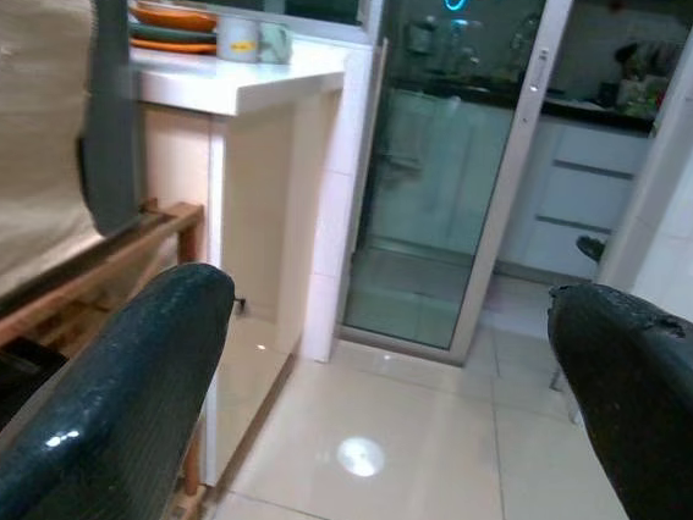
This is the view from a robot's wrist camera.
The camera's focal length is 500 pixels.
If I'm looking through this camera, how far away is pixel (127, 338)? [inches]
2.7 inches.
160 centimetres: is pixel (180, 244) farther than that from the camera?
No.
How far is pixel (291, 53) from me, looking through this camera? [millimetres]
976 millimetres.
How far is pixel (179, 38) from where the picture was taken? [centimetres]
87.5 centimetres.
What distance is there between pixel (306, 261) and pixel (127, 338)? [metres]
1.079 metres.
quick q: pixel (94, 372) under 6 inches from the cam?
Yes.
